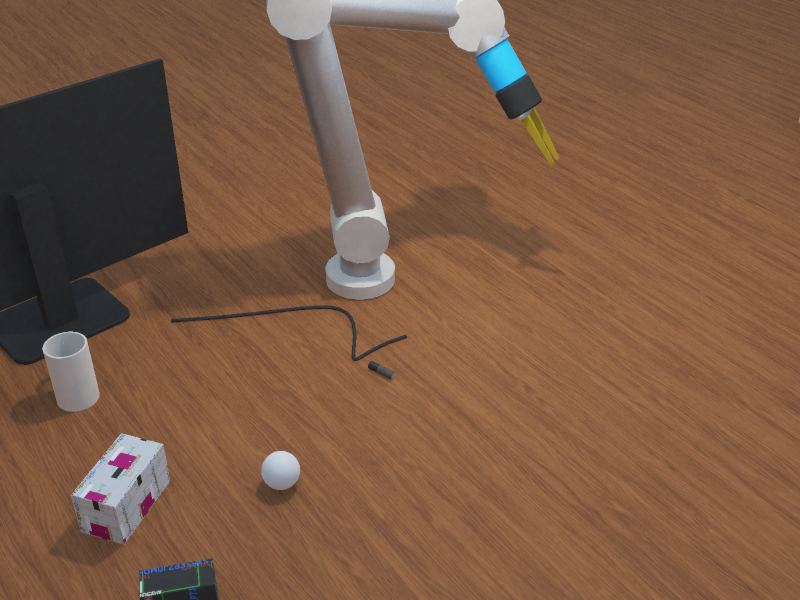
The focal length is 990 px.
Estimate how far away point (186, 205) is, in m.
2.143
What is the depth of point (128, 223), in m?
1.813
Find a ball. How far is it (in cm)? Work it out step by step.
Position in the image: (280, 470)
Endpoints: (267, 484), (294, 457)
Size in pixels = sqrt((294 - 267)^2 + (484 - 457)^2) = 38 px
Real size ≈ 5.4 cm
Depth = focal length * real size / size in pixels = 990 * 5.4 / 38 = 140.7 cm
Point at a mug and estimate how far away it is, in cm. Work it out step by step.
Position in the image: (71, 371)
Endpoints: (62, 333), (81, 409)
Size in pixels = sqrt((81 - 62)^2 + (409 - 333)^2) = 78 px
Real size ≈ 12.6 cm
Depth = focal length * real size / size in pixels = 990 * 12.6 / 78 = 159.9 cm
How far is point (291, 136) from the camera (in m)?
2.409
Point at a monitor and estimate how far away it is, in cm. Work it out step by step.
Position in the image: (82, 201)
Endpoints: (93, 335), (94, 78)
Size in pixels = sqrt((94 - 93)^2 + (335 - 78)^2) = 257 px
Real size ≈ 45.0 cm
Depth = focal length * real size / size in pixels = 990 * 45.0 / 257 = 173.3 cm
